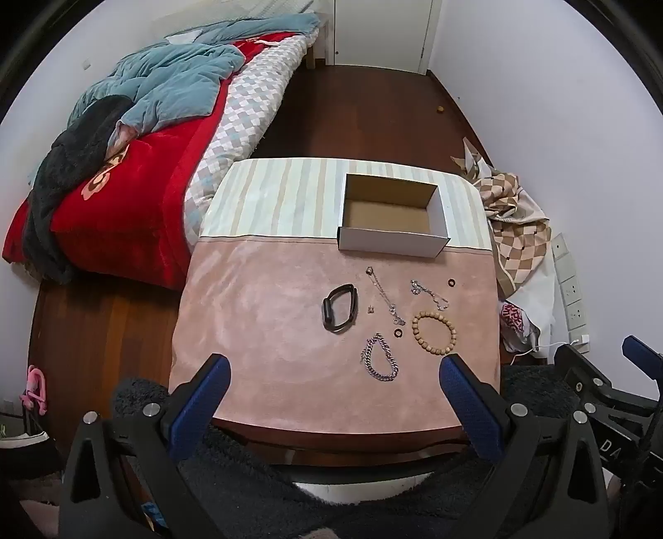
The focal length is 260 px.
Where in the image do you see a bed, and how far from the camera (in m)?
[137, 174], 0.452 m

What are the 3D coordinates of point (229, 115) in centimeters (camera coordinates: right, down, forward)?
(-30.4, -48.5, 58.2)

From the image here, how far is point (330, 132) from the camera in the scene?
1.24 metres

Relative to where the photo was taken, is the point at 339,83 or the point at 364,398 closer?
the point at 364,398

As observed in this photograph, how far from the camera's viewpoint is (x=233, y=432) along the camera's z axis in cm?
32.5

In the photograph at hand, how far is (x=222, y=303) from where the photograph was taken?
40.1 cm

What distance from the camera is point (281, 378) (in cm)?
35.8

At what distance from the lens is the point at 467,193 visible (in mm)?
495

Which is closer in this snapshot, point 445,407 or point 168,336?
point 445,407

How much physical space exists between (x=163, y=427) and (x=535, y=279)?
103.6cm

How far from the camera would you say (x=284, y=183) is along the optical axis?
502 mm

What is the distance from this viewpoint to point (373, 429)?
0.33m

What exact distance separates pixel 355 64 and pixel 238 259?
93.14 inches

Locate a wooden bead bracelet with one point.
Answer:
[434,333]

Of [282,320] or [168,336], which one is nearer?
[282,320]

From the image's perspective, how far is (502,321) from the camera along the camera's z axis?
0.73m

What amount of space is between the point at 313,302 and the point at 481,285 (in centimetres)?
31.1

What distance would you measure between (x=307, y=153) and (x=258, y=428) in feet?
3.96

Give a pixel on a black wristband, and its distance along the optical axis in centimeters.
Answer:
(339, 308), 40.4 centimeters

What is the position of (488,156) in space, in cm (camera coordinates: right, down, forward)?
(88.0, -70.9, 112.0)

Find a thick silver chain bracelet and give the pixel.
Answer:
(379,358)

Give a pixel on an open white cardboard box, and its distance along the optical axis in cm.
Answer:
[393,245], 41.2 cm

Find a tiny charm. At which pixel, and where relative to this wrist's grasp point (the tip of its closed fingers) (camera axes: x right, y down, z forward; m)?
[371, 309], offset (0.060, 0.010, 0.270)
